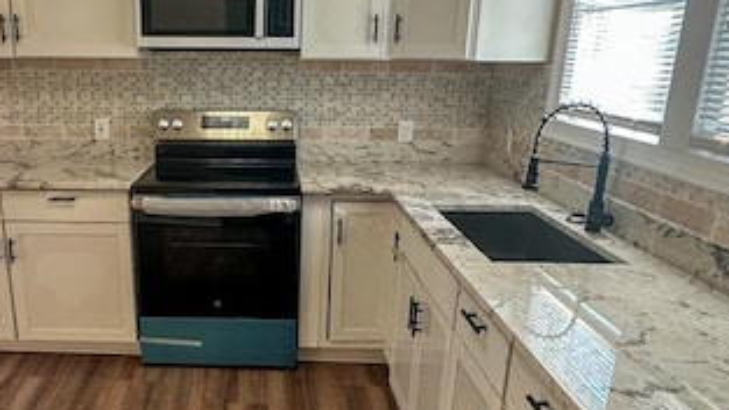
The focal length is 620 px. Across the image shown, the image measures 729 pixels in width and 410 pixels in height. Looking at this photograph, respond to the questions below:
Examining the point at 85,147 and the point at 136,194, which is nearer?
the point at 136,194

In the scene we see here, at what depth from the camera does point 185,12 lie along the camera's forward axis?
2.66 meters

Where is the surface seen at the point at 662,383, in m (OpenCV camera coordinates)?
(0.51, 0.32, 1.21)

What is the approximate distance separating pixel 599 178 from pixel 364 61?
1.38m

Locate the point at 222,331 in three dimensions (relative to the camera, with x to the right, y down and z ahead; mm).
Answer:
(-671, 590, 2772)

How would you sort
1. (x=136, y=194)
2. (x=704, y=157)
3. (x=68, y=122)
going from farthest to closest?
(x=68, y=122) → (x=136, y=194) → (x=704, y=157)

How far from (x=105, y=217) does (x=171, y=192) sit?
35cm

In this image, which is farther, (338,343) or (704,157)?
(338,343)

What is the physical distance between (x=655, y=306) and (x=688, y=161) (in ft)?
1.63

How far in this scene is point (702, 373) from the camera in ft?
4.18

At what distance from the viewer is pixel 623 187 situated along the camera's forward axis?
2175 mm

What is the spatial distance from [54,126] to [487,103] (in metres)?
2.22

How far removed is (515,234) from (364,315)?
852mm

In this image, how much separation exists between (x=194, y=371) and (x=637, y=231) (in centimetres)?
189

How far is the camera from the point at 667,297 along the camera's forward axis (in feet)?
5.47

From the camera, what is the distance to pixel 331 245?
2.78 m

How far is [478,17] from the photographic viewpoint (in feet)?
8.58

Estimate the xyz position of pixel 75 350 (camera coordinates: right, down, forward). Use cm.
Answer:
(-144, 73, 283)

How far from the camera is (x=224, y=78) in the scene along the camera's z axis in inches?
121

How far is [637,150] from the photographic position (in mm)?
2112

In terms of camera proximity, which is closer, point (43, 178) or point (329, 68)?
point (43, 178)

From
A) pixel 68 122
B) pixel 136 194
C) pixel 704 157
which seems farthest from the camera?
pixel 68 122

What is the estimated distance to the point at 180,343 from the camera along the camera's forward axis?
276 cm
